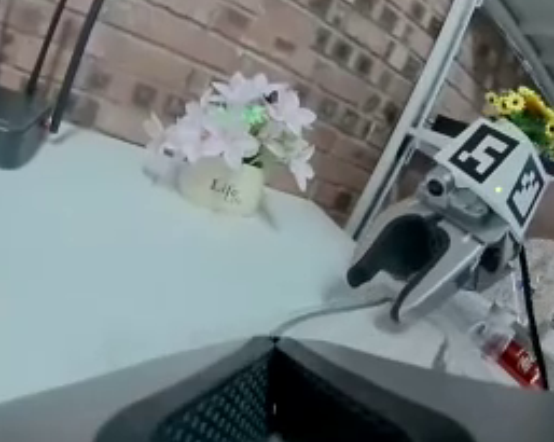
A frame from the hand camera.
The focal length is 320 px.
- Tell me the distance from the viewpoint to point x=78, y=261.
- 239 millimeters
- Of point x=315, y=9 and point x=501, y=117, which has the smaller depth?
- Point x=315, y=9
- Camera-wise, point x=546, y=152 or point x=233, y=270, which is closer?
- Point x=233, y=270
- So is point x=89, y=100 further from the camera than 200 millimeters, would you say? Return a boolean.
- True
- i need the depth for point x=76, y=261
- 238 millimeters
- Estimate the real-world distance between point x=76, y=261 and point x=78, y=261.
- 2 millimeters
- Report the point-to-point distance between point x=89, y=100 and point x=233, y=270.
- 403 millimeters
